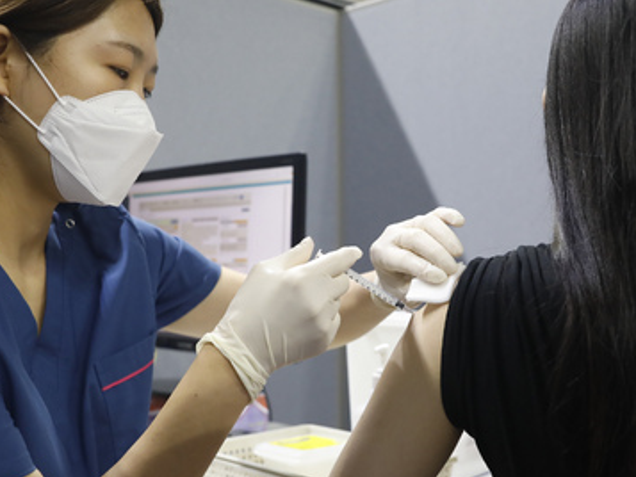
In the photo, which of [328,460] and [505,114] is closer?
[328,460]

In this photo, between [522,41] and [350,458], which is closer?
[350,458]

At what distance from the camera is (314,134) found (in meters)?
2.06

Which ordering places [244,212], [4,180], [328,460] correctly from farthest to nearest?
[244,212], [328,460], [4,180]

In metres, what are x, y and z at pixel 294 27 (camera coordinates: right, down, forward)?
(-0.06, -0.54, 2.01)

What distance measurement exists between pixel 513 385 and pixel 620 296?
12cm

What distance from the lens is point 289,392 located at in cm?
196

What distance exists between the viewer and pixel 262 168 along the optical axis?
1.54 metres

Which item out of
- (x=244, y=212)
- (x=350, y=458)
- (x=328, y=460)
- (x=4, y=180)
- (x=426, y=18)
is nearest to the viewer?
(x=350, y=458)

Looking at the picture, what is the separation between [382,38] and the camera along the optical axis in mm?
1979

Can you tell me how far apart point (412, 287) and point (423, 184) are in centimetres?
107

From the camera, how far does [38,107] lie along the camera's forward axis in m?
0.93

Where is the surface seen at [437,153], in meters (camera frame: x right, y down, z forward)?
(0.28, -0.20, 1.84)

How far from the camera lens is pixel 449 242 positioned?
920 mm

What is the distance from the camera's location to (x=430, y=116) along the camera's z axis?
186 centimetres

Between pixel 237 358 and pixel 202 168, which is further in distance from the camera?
pixel 202 168

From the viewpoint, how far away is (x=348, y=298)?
1232 millimetres

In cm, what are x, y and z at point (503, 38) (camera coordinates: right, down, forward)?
(41, -44, 171)

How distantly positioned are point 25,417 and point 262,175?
0.80 metres

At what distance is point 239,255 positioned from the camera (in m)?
1.59

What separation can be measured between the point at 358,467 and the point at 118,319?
422 millimetres

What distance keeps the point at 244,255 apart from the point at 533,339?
968 mm

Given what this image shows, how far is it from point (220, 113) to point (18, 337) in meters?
1.06
